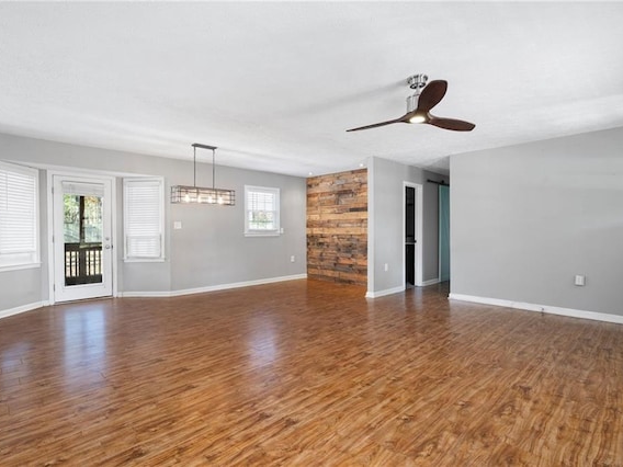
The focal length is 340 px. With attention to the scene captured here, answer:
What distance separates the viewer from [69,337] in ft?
12.3

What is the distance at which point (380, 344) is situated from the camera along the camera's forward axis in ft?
11.8

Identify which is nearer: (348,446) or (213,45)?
(348,446)

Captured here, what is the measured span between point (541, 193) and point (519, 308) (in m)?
1.74

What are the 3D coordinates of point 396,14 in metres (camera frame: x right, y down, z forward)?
(0.51, -1.31, 2.04)

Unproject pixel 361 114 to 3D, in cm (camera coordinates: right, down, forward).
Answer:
(55, -132, 378)

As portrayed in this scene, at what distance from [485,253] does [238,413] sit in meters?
4.79

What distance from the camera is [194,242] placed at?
644 cm

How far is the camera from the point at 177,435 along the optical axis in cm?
197

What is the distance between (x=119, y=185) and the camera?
5877 mm

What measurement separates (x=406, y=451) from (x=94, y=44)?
10.6ft

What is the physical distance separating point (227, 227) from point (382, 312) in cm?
364

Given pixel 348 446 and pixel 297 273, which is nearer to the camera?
pixel 348 446

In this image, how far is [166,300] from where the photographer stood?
5670 mm

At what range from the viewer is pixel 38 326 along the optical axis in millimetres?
4141

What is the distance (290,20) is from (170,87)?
58.0 inches

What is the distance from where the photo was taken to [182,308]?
5.16 meters

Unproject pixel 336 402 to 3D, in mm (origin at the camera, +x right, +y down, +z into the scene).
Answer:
(170, 1188, 2377)

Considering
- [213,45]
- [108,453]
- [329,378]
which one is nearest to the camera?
[108,453]

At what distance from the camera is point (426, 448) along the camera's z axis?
1.90m

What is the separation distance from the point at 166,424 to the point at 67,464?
51cm

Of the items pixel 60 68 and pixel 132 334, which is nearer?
pixel 60 68

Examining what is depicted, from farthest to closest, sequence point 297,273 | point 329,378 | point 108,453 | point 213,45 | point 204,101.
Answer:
point 297,273
point 204,101
point 329,378
point 213,45
point 108,453
